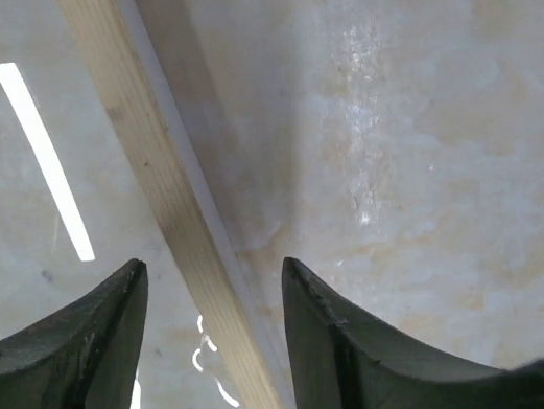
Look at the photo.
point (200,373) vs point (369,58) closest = point (369,58)
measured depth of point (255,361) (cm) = 16.8
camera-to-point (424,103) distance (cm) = 14.8
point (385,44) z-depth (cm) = 13.9
